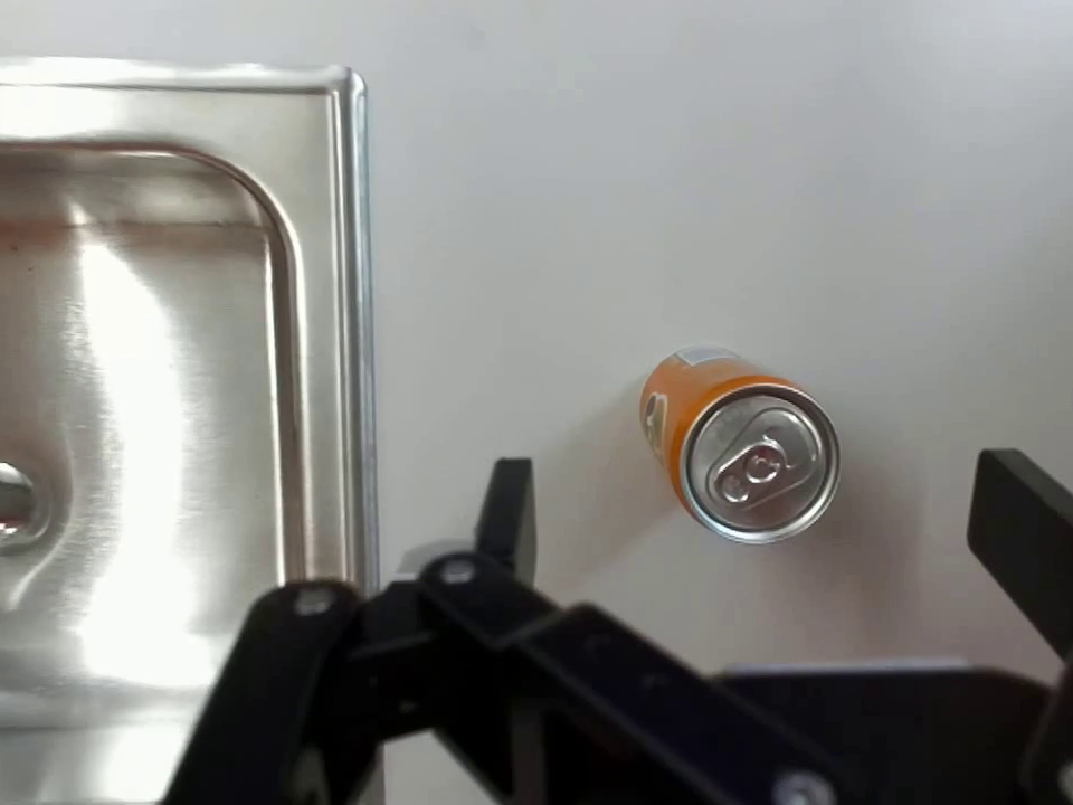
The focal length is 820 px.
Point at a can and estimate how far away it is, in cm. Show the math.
Position in the image: (739, 432)
Edges: (698, 521), (772, 374)
Span in pixels = √((772 - 698)² + (521 - 374)²) = 165 px
True span ≈ 5.2 cm
Distance from the camera = focal length × true span / span in pixels = 820 × 5.2 / 165 = 25.8 cm
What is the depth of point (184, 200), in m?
0.337
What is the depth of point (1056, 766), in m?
0.072
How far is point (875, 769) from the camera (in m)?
0.082
